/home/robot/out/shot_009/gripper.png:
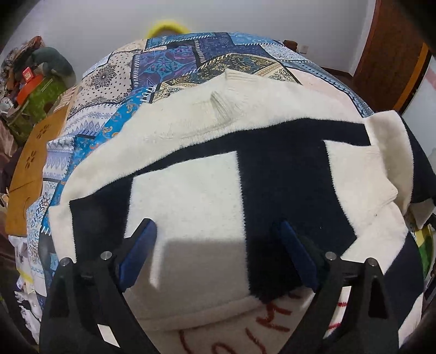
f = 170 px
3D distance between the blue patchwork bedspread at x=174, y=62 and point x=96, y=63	34.0 cm
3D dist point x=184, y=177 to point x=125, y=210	6.2 cm
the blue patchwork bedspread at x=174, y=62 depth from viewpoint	37.7 cm
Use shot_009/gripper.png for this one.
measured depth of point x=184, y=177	13.4 cm
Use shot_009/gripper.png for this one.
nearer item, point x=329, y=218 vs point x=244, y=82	point x=329, y=218
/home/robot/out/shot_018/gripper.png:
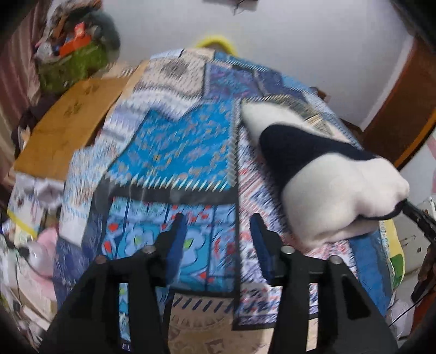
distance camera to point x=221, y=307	11.9 cm
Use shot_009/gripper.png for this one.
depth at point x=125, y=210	12.8 cm
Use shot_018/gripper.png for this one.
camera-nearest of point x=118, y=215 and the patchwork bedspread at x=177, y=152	point x=118, y=215
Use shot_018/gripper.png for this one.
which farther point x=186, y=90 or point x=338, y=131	point x=186, y=90
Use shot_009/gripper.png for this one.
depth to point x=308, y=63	34.0 cm
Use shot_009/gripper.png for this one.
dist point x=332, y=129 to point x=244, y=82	11.6 cm
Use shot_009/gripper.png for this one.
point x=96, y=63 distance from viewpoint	38.4 cm
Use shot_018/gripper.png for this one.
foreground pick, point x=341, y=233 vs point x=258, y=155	point x=341, y=233
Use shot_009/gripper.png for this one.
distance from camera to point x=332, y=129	15.2 cm
